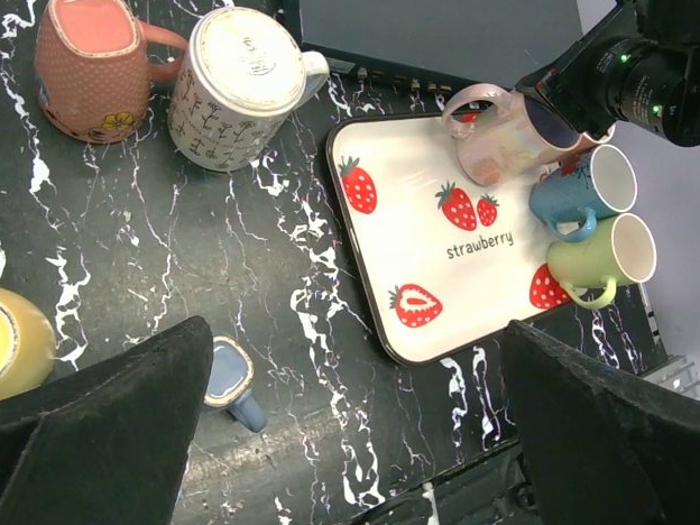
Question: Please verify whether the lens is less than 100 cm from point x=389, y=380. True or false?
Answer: True.

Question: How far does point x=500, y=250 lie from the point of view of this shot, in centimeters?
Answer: 58.4

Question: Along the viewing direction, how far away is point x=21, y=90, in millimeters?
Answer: 385

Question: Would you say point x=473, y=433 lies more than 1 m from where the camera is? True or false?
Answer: False.

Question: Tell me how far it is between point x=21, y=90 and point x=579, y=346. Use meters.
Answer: 0.653

